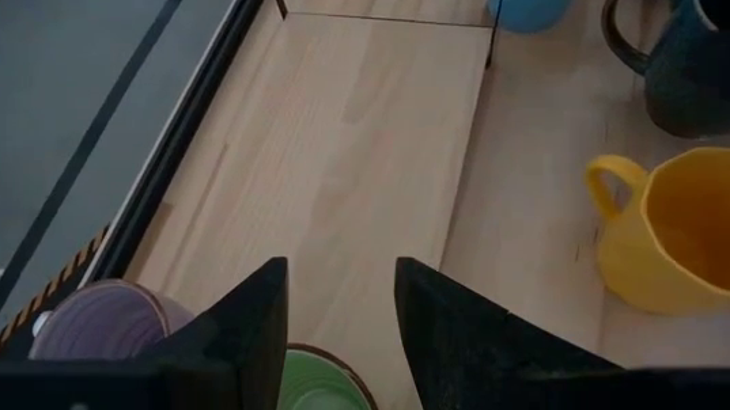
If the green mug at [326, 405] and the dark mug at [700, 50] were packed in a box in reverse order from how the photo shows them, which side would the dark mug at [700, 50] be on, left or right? Left.
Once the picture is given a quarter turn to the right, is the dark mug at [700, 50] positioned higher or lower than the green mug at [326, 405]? Lower.
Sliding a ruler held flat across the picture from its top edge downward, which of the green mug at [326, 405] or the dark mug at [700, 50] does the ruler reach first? The dark mug.
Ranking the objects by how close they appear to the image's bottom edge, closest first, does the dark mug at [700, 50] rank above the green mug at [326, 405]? No.
